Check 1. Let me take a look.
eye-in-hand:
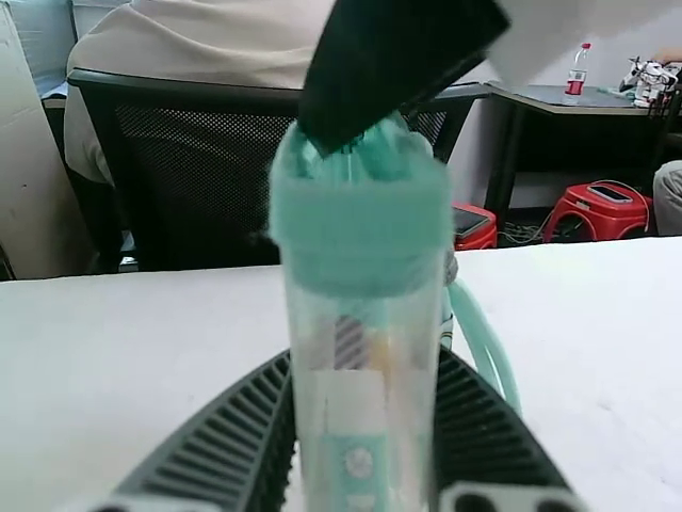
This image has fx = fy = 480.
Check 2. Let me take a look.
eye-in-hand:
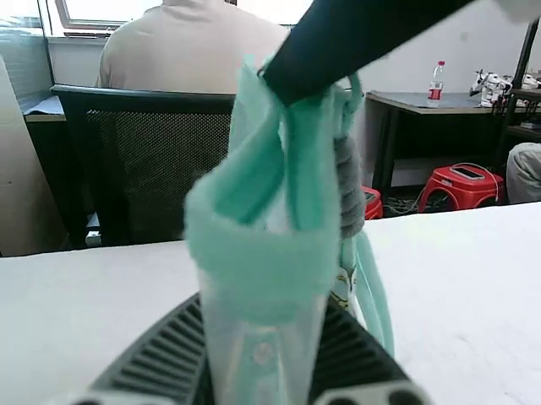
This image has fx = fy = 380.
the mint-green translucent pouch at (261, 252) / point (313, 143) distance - 1.6 in
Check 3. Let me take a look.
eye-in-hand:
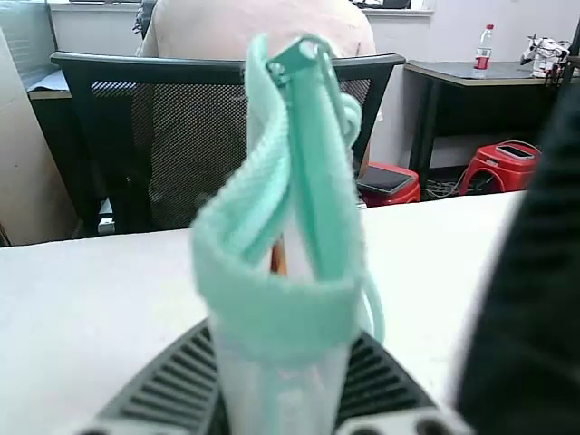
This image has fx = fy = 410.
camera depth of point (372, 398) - 4.8 in
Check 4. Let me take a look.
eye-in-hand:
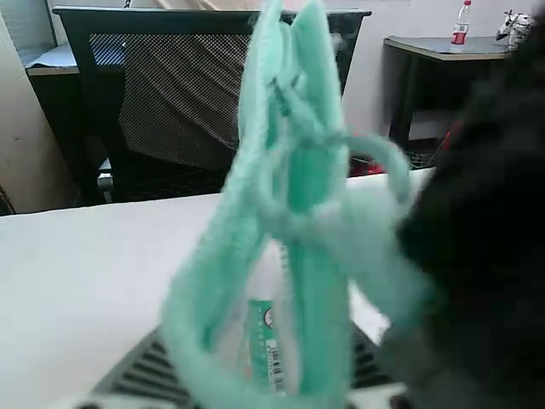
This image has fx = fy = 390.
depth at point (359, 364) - 4.2 in
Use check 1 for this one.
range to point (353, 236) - 3.5 in
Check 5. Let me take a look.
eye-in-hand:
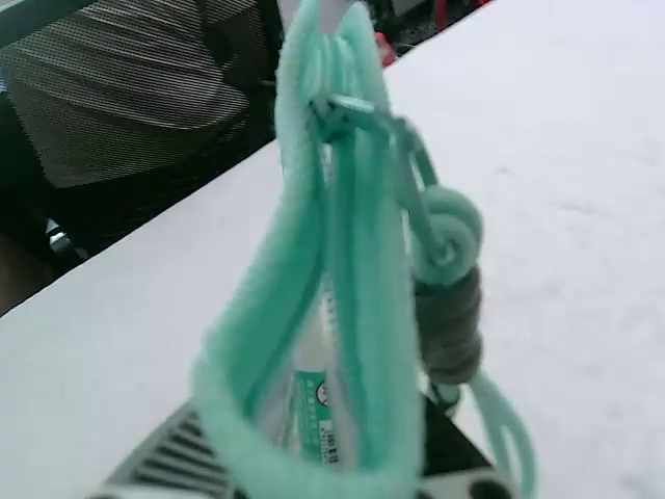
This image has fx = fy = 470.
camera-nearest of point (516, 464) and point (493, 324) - point (516, 464)
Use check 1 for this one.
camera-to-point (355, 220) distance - 3.5 in
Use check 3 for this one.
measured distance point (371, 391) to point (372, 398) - 0.1 in
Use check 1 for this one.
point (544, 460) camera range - 3.4 in
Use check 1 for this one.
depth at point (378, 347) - 3.8 in
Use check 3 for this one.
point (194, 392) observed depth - 4.7 in
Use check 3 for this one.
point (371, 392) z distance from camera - 4.9 in
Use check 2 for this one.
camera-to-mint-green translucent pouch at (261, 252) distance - 4.2 in
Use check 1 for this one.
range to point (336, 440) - 4.1 in
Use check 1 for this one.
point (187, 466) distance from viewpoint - 3.5 in
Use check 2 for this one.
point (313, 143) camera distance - 4.8 in
